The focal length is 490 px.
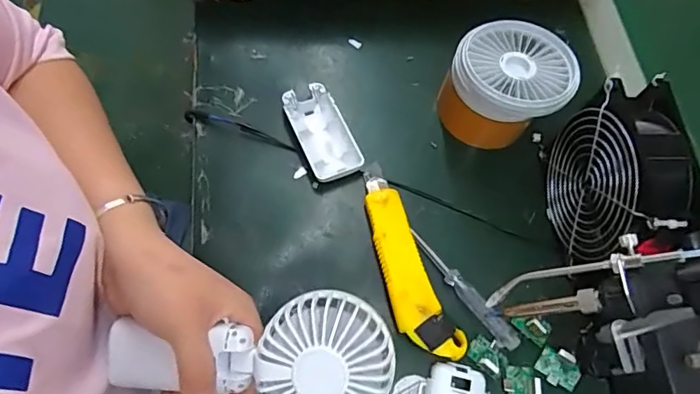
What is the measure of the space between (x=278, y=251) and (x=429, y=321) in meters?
0.131

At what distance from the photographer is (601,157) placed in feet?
1.191

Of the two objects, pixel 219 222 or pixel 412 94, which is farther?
pixel 412 94

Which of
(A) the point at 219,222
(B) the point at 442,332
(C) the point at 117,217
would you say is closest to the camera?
(C) the point at 117,217

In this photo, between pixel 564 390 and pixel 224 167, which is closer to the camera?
pixel 564 390

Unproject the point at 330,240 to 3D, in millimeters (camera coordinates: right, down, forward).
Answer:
(-16, 36, 407)

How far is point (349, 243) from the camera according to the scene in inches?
15.98

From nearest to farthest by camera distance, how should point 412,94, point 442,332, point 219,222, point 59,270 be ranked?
point 59,270, point 442,332, point 219,222, point 412,94

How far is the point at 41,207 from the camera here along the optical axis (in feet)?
0.877

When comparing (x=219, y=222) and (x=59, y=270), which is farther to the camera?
(x=219, y=222)

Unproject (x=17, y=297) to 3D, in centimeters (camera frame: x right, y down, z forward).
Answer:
(-17.0, 5.1, 24.7)

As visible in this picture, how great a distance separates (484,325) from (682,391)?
0.423 feet

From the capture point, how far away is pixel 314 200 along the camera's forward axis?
1.389 feet

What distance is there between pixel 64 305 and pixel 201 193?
0.159 meters

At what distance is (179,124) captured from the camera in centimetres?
124.8

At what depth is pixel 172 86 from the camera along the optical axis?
134.8cm

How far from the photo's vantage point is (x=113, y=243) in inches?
12.22

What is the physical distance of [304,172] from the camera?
0.428 meters

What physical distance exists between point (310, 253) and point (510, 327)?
16.8 centimetres

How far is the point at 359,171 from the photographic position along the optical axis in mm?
432

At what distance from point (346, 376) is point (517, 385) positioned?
0.509 ft

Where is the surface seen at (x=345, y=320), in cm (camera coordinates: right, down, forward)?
(-0.3, 7.6, 30.3)

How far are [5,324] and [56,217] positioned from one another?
61 millimetres
